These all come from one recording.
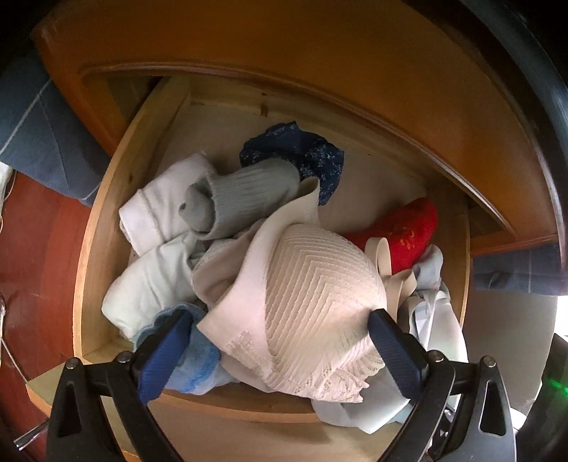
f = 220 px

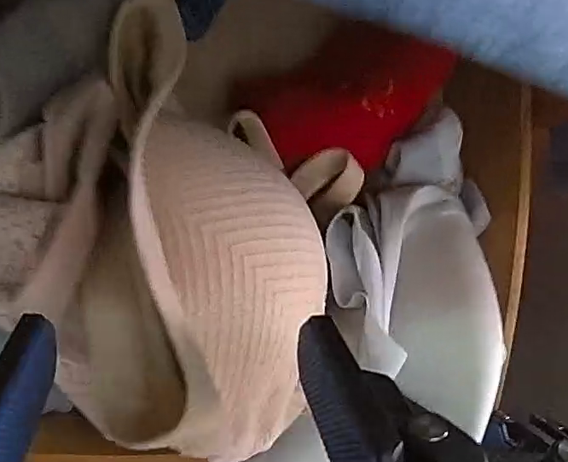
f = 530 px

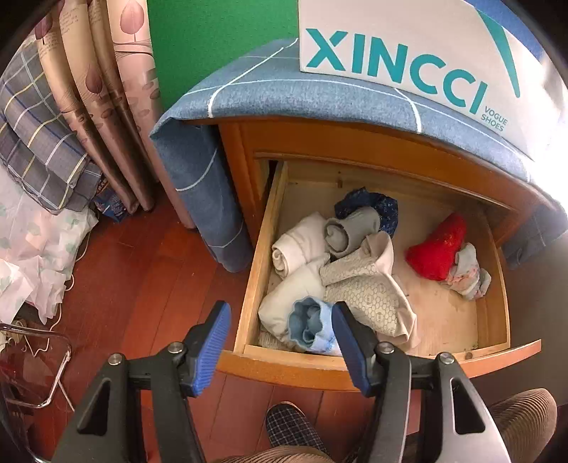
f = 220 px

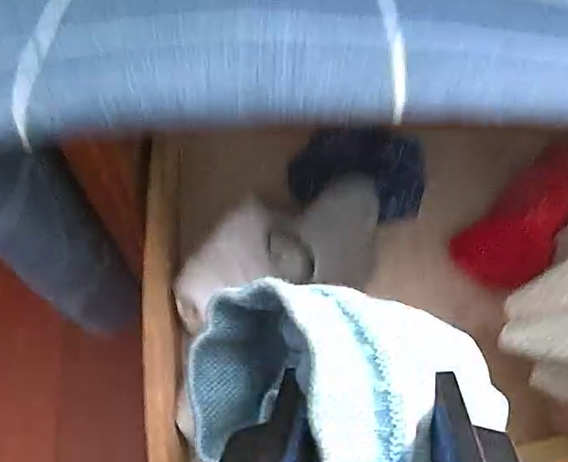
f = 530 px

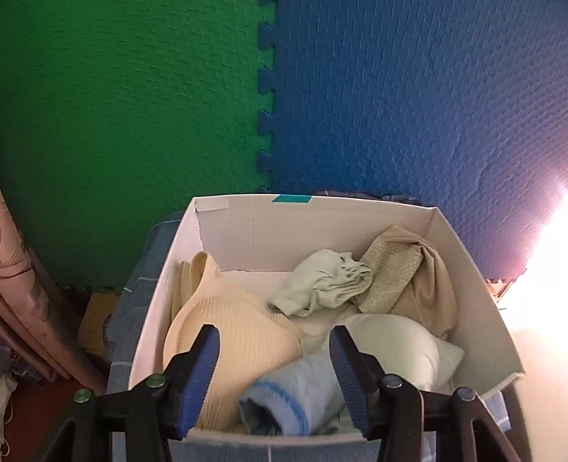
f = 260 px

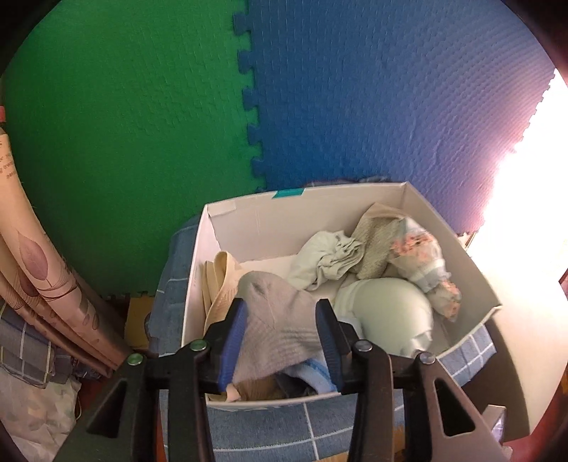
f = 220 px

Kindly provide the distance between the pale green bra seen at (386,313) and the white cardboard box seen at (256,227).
19.2 cm
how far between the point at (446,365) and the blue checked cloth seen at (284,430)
20.8 cm
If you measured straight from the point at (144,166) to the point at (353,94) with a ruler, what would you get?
43.4 cm
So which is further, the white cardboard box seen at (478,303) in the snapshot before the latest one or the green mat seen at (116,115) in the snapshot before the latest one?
the green mat
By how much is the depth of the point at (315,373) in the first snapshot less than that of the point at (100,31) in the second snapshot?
7.1 cm
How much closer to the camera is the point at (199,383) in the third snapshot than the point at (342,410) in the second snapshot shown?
3.3 cm
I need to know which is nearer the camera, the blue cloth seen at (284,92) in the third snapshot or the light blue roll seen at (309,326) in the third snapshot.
the blue cloth
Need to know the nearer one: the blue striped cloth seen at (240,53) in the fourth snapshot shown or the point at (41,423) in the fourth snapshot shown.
the blue striped cloth seen at (240,53) in the fourth snapshot shown
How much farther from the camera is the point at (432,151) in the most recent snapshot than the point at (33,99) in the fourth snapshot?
26.1 cm
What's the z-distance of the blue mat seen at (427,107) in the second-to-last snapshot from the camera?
36.1 cm
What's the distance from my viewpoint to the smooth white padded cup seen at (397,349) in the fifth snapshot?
16.9 cm
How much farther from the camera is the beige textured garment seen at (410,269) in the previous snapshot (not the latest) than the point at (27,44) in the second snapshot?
10.0 cm
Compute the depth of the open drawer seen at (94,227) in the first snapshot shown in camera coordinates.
11.3 cm
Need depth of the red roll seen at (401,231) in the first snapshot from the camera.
18.2 cm
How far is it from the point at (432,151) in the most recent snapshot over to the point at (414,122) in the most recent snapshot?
11.4 cm
